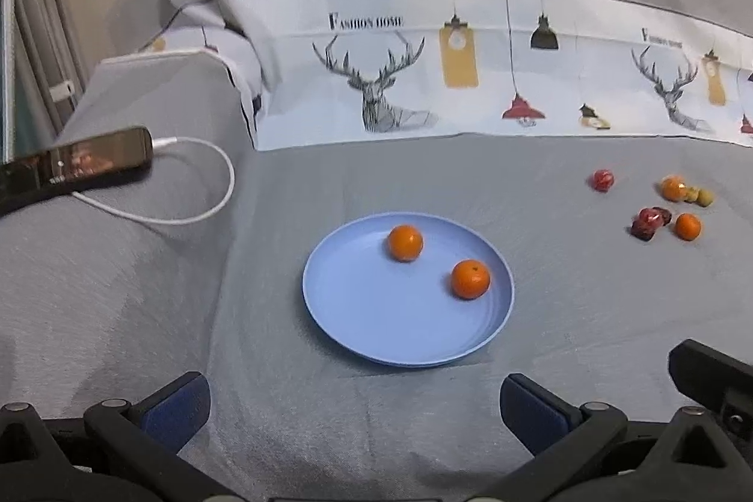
Which one is less deep in the scene, the blue plate at (389, 311) or the phone at (112, 159)? Format: JSON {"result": "phone"}
In this picture, how far from the camera is the red fruit at (603, 177)? [millimeters] Format: JSON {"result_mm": 549}
would the blue plate at (389, 311) be more than 130 mm across
Format: JSON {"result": true}
